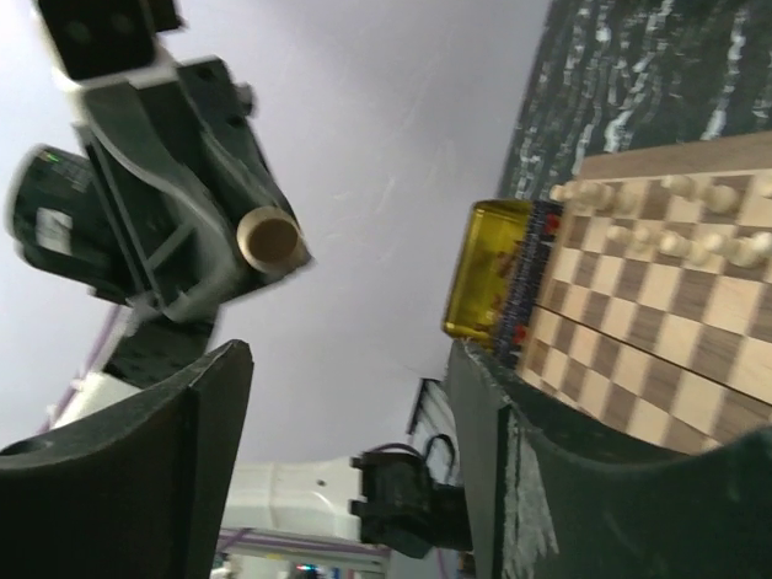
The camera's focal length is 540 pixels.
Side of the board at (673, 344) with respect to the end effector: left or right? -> Right
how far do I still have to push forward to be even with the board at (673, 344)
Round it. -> 10 centimeters
